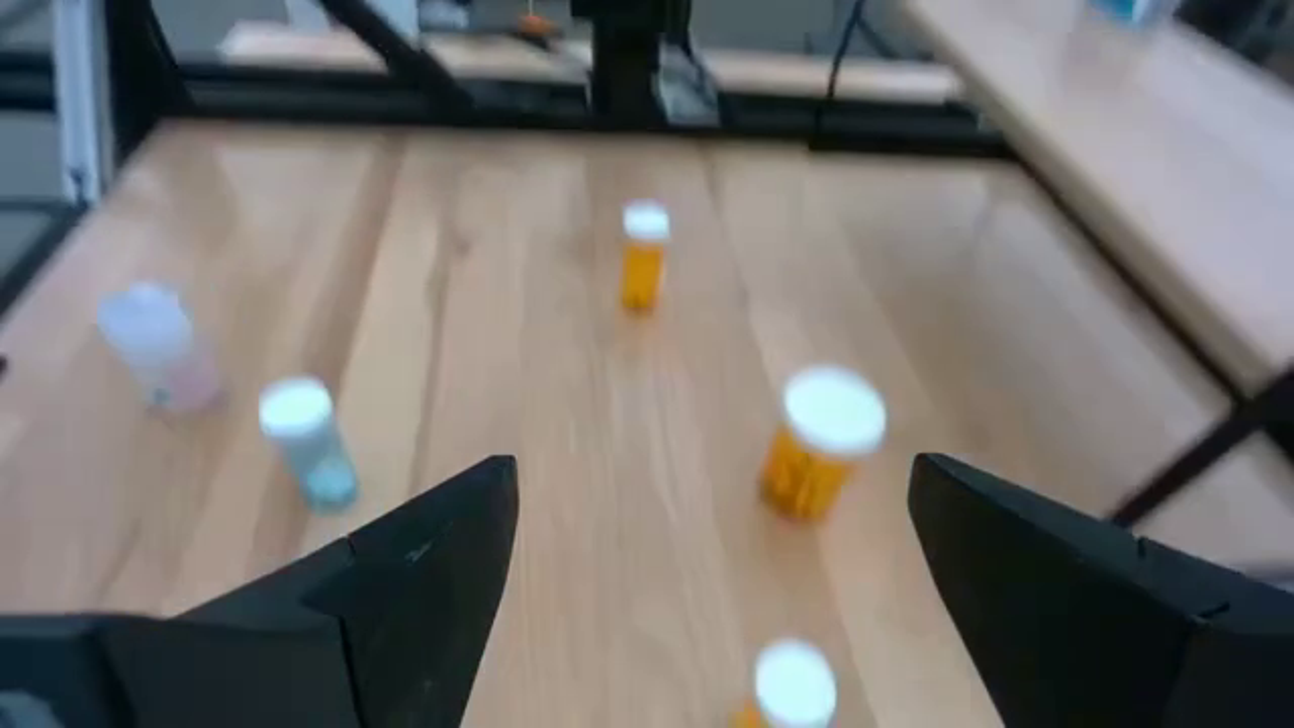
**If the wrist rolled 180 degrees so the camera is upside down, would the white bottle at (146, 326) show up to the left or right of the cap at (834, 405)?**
right

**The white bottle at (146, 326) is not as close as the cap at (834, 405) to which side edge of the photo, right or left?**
right

